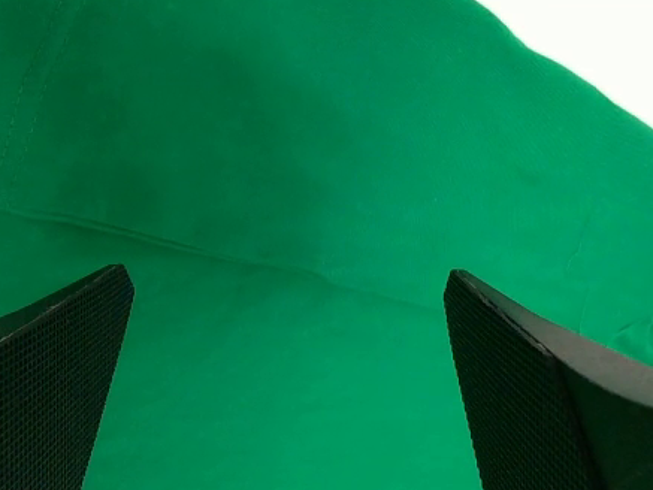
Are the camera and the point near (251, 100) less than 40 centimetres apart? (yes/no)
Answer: Yes.
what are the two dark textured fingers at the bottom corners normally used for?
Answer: they're used for gripping and picking things up.
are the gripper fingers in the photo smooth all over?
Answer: no, they have a textured grid pattern
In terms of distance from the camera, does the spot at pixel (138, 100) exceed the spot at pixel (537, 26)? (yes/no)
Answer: No.
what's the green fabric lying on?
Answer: a white surface
